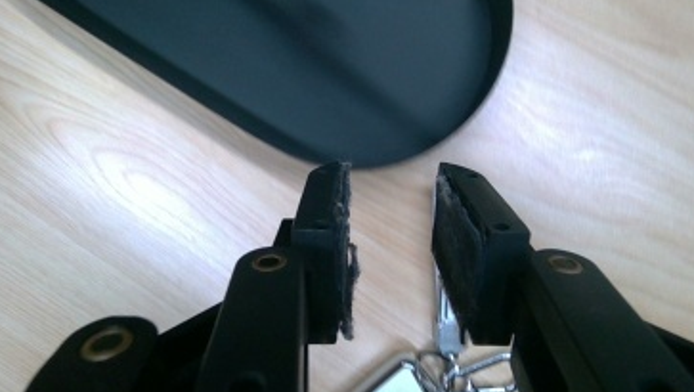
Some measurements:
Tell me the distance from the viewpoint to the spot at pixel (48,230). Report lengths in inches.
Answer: 9.1
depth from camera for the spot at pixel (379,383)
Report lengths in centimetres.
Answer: 22.0
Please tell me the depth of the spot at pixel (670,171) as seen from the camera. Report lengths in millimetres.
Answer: 226
